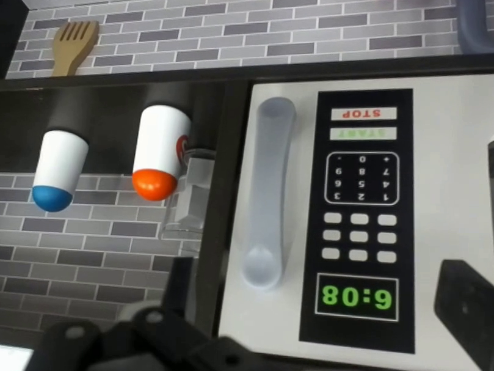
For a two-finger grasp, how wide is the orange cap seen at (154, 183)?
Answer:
2.7 cm
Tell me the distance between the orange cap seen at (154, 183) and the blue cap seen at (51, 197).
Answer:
9.6 cm
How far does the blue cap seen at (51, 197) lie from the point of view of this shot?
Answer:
32.2 cm
